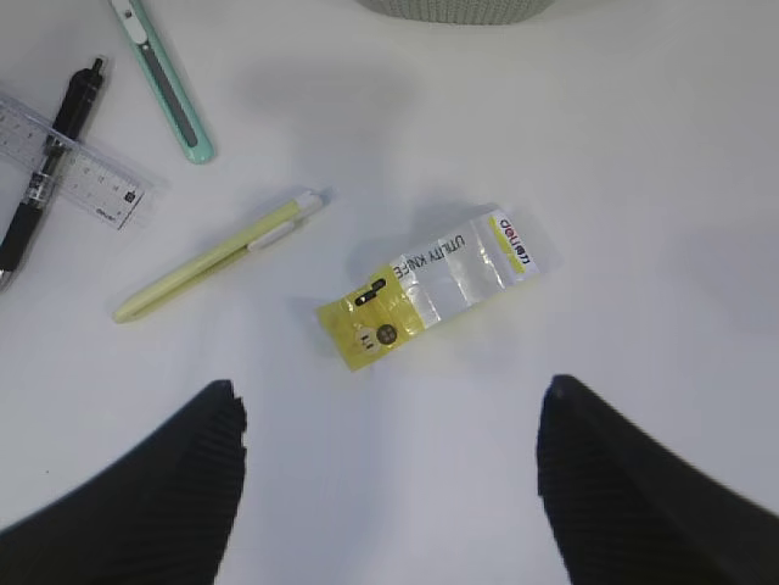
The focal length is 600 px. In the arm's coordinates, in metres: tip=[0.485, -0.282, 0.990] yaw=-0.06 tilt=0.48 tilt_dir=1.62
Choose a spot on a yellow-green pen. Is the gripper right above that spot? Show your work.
Yellow-green pen: at (280, 222)
Going straight down, the gripper lands at: (401, 337)
Error right in the image ≈ -0.065 m
Error up in the image ≈ 0.062 m
Image right, in the arm's axes = (cos(yaw), sin(yaw)) = (cos(-0.06), sin(-0.06)) = (0.998, -0.060)
Image up, in the arm's axes = (-sin(yaw), cos(yaw)) = (0.060, 0.998)
Move = error right × image right + error up × image up = -0.065 × (0.998, -0.060) + 0.062 × (0.060, 0.998) = (-0.061, 0.066) m
Target = tip + move = (0.485, -0.282) + (-0.061, 0.066) = (0.424, -0.216) m
Distance to move = √((-0.061)² + 0.066²) = 0.090 m
Lined up (within 0.02 m)? 0.090 ≥ 0.02, so no
